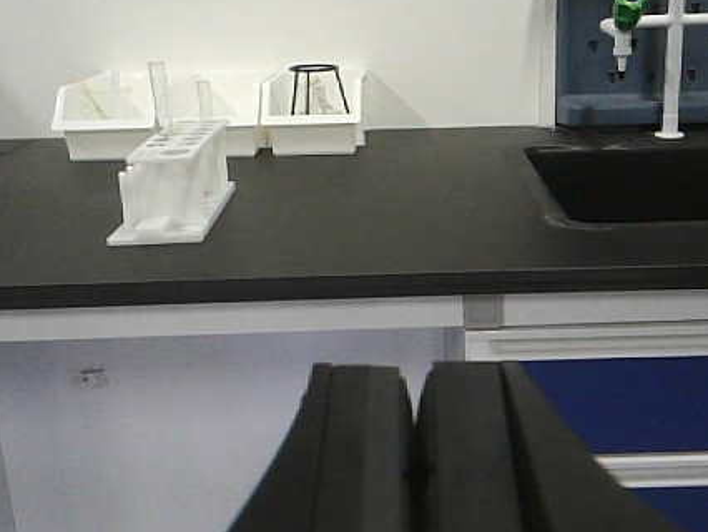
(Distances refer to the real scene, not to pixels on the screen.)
Point (434,75) lies at a distance from point (221,506) of about 0.80 m.
Depth-wise, of point (434,75) and point (437,531), the nearer is point (437,531).
Between point (369,216) and point (221,506), the one closer to the camera is point (369,216).
The camera is separated from point (502,108) by 1.46 m.
Along the camera's viewing axis, point (200,87) is 1.45 m out.
